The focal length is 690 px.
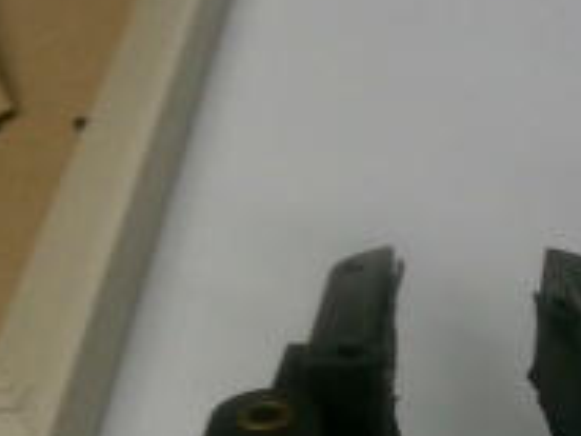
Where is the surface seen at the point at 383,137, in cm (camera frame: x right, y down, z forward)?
(2.9, -2.5, 21.3)

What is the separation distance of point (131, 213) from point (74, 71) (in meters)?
0.072

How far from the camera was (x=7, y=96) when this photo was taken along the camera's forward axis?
9.32 inches

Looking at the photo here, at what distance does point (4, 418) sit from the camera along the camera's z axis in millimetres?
164

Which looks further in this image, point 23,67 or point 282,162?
point 23,67

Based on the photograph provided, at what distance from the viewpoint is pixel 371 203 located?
199 millimetres

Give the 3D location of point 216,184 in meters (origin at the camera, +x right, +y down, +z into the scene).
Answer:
(-0.022, -0.010, 0.218)

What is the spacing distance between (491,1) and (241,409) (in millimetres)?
208

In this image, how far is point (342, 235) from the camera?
0.195 metres

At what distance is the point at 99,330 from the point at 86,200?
1.56 inches

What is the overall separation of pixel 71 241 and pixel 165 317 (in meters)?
0.031

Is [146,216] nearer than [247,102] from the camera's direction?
Yes

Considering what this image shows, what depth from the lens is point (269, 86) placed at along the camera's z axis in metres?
0.239

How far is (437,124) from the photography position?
0.693 ft

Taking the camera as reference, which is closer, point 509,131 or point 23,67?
point 509,131

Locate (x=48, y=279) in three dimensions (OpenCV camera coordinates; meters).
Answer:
(-0.061, 0.016, 0.186)

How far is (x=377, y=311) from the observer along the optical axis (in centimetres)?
8.4

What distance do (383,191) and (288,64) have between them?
0.067m

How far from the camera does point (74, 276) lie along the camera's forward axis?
18.5 cm

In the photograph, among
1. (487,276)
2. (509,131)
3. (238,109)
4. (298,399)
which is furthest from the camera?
(238,109)

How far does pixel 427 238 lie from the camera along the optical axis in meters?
0.187

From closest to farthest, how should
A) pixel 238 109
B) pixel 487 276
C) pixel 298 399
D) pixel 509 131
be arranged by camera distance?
pixel 298 399, pixel 487 276, pixel 509 131, pixel 238 109

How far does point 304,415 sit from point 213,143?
167mm
